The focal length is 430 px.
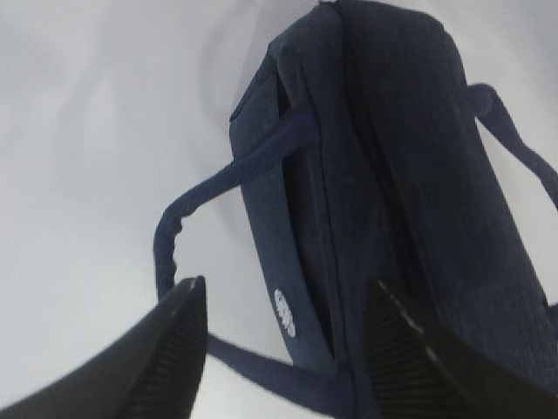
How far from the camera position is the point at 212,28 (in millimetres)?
373

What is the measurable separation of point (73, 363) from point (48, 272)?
0.077m

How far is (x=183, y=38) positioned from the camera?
372 millimetres

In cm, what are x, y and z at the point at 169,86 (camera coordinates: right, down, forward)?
(-9.4, -9.3, 37.0)

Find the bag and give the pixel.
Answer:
[410, 175]

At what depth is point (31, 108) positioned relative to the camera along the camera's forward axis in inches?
14.14

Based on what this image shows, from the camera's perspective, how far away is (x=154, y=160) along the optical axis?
366mm

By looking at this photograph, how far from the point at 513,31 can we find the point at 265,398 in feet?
1.301

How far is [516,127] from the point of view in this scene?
1.313 feet

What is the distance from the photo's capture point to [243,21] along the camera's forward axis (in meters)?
0.374

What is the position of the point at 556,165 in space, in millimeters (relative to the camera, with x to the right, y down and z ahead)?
(259, -28, 404)

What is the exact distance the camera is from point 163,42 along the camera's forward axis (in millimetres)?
370

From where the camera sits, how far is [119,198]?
36.2 cm

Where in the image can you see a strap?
(187, 210)

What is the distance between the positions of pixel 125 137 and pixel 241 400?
0.242m

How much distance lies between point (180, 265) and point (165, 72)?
0.166 m
